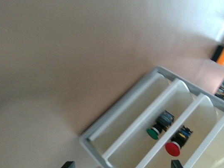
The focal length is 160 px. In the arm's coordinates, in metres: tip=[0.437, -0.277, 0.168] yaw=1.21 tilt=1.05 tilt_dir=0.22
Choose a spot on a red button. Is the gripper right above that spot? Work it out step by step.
Red button: at (177, 142)
Spot straight below the gripper: (47, 80)
Gap right in the picture ≈ 0.151 m
Gap up in the picture ≈ -0.183 m
Picture right, in the arm's axes = (cos(yaw), sin(yaw)) = (cos(1.21), sin(1.21)) = (0.353, 0.936)
Picture up, in the arm's axes = (-sin(yaw), cos(yaw)) = (-0.936, 0.353)
Move = gap right * picture right + gap up * picture up = 0.151 * (0.353, 0.936) + (-0.183) * (-0.936, 0.353) = (0.225, 0.077) m
Goal = tip + move = (0.437, -0.277) + (0.225, 0.077) = (0.662, -0.200) m
Distance to move = sqrt(0.225^2 + 0.077^2) = 0.238 m
Lined up (within 0.02 m)? 0.238 >= 0.02, so no
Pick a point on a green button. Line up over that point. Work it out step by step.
Green button: at (159, 125)
Spot straight below the gripper: (47, 80)
Gap right in the picture ≈ 0.159 m
Gap up in the picture ≈ -0.193 m
Picture right, in the arm's axes = (cos(yaw), sin(yaw)) = (cos(1.21), sin(1.21)) = (0.353, 0.936)
Picture up, in the arm's axes = (-sin(yaw), cos(yaw)) = (-0.936, 0.353)
Move = gap right * picture right + gap up * picture up = 0.159 * (0.353, 0.936) + (-0.193) * (-0.936, 0.353) = (0.237, 0.081) m
Goal = tip + move = (0.437, -0.277) + (0.237, 0.081) = (0.674, -0.196) m
Distance to move = sqrt(0.237^2 + 0.081^2) = 0.250 m
Lined up to begin with (within 0.02 m)? 0.250 >= 0.02, so no
